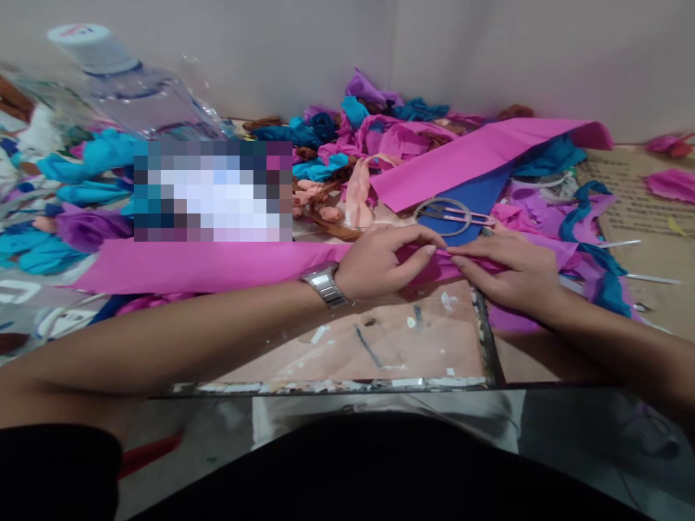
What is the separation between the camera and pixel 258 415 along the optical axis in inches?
17.74

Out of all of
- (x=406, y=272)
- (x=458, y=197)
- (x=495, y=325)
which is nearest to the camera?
(x=406, y=272)

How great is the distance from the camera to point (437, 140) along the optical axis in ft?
1.126

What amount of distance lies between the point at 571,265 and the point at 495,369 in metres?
0.209

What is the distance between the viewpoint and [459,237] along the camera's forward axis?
12.28 inches

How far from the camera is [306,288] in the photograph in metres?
0.244

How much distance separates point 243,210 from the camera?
278 mm

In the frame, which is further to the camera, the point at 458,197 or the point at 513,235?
the point at 458,197

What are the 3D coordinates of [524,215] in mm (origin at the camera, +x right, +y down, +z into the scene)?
(274, -93, 310)

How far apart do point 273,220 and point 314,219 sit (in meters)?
0.070

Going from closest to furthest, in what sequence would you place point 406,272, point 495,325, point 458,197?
1. point 406,272
2. point 495,325
3. point 458,197

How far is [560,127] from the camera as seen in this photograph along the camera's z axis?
29.5 cm

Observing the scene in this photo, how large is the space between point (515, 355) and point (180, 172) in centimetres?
43.6

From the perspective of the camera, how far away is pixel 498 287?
0.211 metres

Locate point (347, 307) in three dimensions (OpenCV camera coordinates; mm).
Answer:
(2, 78, 291)

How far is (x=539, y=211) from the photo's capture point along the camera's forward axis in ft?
1.030

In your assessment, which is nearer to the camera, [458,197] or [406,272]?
[406,272]

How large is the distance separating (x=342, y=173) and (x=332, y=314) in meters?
0.294

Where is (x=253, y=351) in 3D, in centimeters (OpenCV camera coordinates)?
(-10.2, 13.4, 27.6)

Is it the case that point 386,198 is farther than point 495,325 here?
Yes

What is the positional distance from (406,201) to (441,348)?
0.271m

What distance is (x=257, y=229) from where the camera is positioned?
0.935 ft

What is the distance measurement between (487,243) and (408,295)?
5.17 inches
